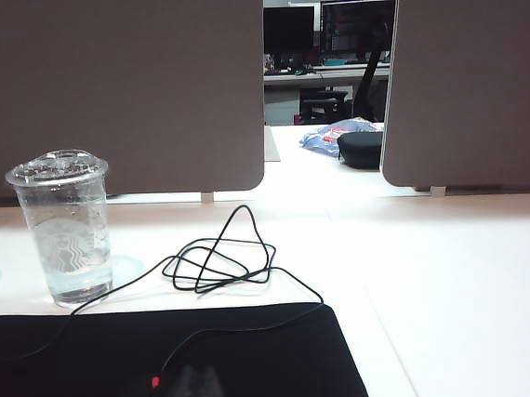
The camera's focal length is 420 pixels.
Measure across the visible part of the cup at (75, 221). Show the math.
Physical size ≈ 16.0 cm
Edge pixels: (49, 153), (103, 292)
Size in pixels = √((103 - 49)² + (292 - 153)²) = 149 px
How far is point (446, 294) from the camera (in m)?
0.46
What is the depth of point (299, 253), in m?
0.55
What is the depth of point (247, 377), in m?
0.34
